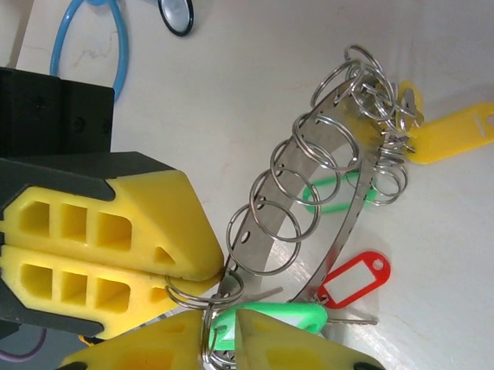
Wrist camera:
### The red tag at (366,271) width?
0.023 m

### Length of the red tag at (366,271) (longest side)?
0.050 m

